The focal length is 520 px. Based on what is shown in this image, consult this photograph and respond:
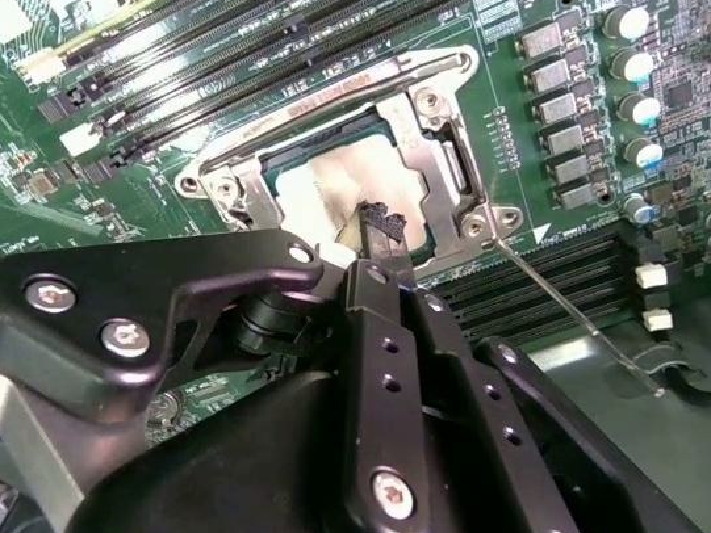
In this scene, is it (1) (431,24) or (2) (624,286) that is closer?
(1) (431,24)

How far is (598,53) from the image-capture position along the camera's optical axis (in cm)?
15.4

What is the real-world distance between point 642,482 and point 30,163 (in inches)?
7.41

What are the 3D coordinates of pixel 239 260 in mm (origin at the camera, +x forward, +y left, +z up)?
(100, 23, 1)

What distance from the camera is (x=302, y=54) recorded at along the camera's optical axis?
14.9 cm

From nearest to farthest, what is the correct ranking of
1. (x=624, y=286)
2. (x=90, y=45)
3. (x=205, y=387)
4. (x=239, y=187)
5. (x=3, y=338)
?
(x=3, y=338)
(x=90, y=45)
(x=239, y=187)
(x=624, y=286)
(x=205, y=387)

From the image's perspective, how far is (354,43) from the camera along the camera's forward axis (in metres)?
0.149

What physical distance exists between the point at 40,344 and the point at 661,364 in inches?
7.63

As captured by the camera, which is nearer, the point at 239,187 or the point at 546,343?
the point at 239,187

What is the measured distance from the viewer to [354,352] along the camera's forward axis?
88 millimetres

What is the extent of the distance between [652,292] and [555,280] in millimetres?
31

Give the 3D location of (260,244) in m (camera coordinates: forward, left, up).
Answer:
(0.109, 0.020, 0.005)

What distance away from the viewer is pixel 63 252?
77 mm

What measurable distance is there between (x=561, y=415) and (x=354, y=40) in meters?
0.112

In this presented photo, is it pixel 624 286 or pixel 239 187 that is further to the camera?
pixel 624 286

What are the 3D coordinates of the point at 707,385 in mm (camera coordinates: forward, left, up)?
(177, -118, -40)

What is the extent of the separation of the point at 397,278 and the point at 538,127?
7.5 centimetres

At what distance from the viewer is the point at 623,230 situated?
0.178m

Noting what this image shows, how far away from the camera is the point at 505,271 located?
0.620 ft

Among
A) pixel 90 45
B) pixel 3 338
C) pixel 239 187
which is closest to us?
pixel 3 338

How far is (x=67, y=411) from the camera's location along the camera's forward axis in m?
0.066

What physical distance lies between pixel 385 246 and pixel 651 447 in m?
0.111

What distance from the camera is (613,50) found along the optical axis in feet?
0.505
